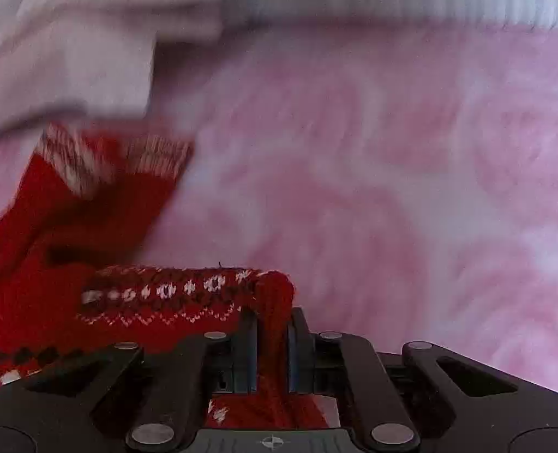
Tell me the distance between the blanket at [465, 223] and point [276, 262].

75 mm

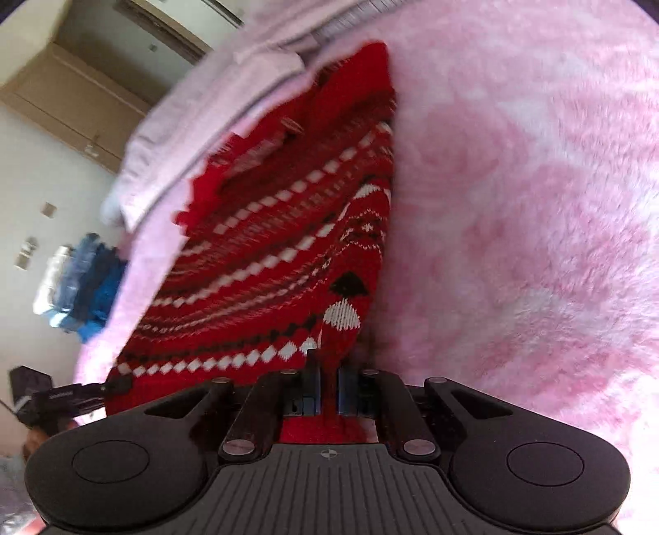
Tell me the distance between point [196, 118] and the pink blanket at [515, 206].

737 mm

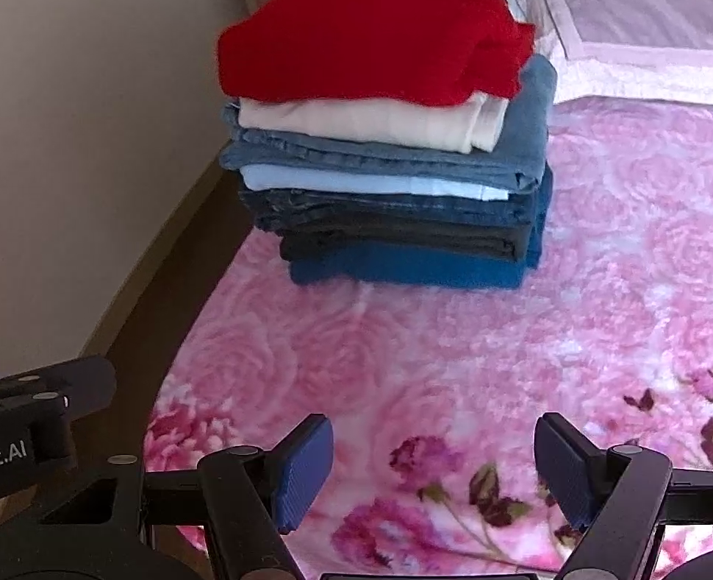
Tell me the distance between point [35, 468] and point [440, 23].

420 mm

